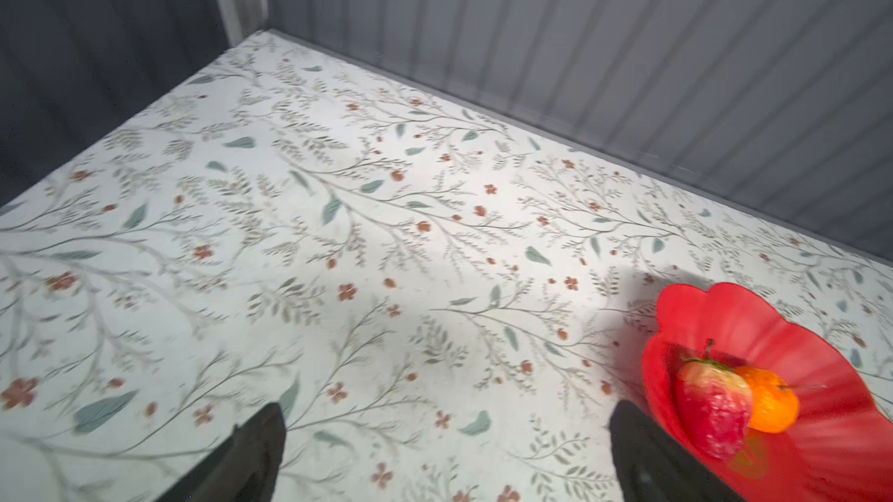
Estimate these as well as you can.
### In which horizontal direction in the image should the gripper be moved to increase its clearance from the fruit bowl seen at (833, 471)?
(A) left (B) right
(A) left

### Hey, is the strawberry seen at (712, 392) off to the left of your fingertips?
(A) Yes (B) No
(B) No

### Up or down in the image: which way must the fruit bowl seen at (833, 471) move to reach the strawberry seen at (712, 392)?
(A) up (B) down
(A) up

